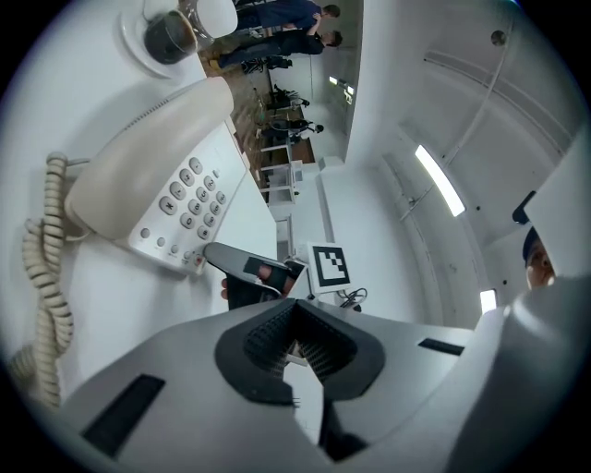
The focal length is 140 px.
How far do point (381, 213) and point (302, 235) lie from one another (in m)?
1.770

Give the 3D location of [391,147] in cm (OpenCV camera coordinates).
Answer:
(230.0, -206.1, 263.1)

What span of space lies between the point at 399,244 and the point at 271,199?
117.83 inches

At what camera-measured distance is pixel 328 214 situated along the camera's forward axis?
2.904 meters

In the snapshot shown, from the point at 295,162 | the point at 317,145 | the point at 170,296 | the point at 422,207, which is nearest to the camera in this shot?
the point at 170,296

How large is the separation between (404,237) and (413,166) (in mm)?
1461

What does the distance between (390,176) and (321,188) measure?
1.681 m

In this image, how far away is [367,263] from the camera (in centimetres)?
238.5

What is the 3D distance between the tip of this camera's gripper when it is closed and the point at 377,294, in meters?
2.721

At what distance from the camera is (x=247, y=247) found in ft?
1.209

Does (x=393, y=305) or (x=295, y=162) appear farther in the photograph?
(x=295, y=162)

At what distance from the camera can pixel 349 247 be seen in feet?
8.352

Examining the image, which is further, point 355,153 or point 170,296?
point 355,153

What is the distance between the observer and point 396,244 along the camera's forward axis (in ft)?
7.899

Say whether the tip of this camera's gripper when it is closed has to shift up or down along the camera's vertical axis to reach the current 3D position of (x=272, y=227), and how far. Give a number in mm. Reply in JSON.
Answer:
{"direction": "up", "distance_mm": 82}

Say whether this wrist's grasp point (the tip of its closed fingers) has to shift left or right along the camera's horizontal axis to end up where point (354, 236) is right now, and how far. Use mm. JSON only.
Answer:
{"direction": "right", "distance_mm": 1152}

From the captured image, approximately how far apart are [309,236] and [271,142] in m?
3.416

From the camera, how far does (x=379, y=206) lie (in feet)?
9.054

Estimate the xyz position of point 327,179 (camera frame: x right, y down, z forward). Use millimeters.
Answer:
(791, -1309, 3222)

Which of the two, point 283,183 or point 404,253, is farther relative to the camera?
point 283,183

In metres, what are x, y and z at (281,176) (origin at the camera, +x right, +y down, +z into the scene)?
(-0.342, -1.417, 3.338)

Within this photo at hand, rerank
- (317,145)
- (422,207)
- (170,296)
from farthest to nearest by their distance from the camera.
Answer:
(317,145)
(422,207)
(170,296)

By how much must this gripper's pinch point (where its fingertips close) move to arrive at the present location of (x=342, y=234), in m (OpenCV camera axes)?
(0.922, -0.038, 2.550)

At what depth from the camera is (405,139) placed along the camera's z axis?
205.1 cm

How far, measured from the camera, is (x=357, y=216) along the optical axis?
2744 millimetres

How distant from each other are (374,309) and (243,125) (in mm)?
4057

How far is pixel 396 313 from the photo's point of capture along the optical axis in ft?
6.447
